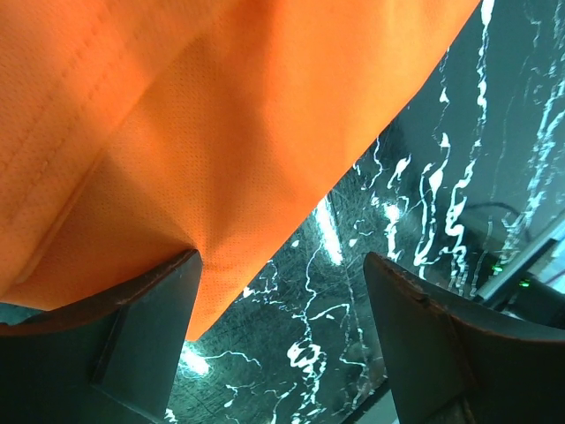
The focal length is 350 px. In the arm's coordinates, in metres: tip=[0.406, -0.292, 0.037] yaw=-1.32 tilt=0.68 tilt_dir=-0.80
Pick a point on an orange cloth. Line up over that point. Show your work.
Orange cloth: at (169, 125)
Spot straight below the gripper: (260, 241)
Gap right in the image ≈ -0.031 m
Gap up in the image ≈ 0.059 m
Image right, in the arm's axes = (cos(yaw), sin(yaw)) = (cos(-1.32), sin(-1.32)) = (0.248, -0.969)
Image up, in the arm's axes = (-sin(yaw), cos(yaw)) = (0.969, 0.248)
Move = gap right × image right + gap up × image up = -0.031 × (0.248, -0.969) + 0.059 × (0.969, 0.248) = (0.049, 0.045) m
Target = tip + move = (0.406, -0.292) + (0.049, 0.045) = (0.455, -0.247) m
Distance to move = √(0.049² + 0.045²) = 0.067 m
Lined up to begin with (within 0.02 m)? 0.067 ≥ 0.02, so no
